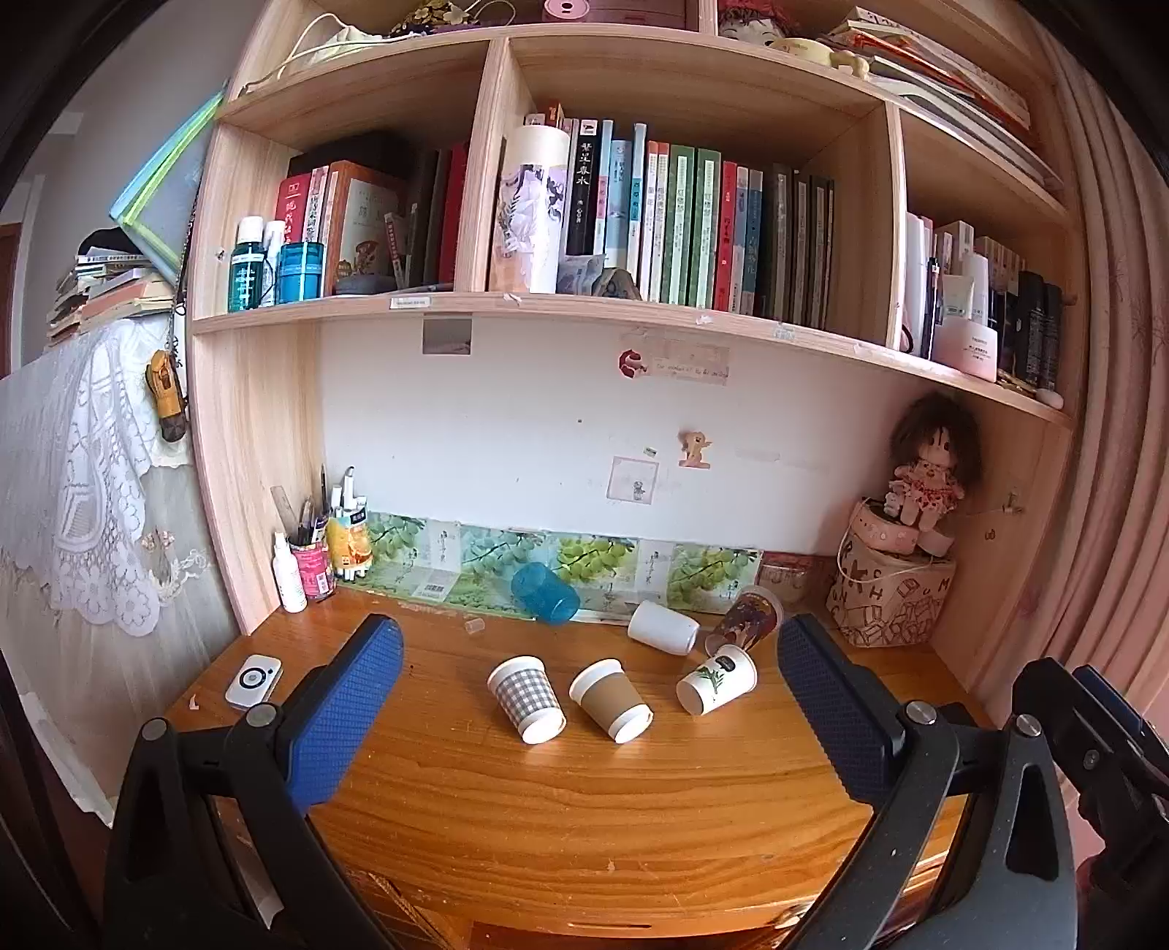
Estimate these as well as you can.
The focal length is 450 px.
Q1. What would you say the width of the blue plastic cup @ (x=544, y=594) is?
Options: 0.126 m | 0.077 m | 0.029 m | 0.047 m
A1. 0.077 m

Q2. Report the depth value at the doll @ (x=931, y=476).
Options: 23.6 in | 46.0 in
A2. 23.6 in

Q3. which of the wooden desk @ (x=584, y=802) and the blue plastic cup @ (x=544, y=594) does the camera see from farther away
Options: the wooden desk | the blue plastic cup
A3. the blue plastic cup

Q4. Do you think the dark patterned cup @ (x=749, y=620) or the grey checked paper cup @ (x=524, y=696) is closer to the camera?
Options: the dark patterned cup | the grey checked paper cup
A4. the grey checked paper cup

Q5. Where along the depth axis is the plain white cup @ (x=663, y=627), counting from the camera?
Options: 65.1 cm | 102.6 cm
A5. 65.1 cm

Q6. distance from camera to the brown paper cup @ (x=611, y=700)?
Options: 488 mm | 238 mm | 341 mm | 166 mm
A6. 488 mm

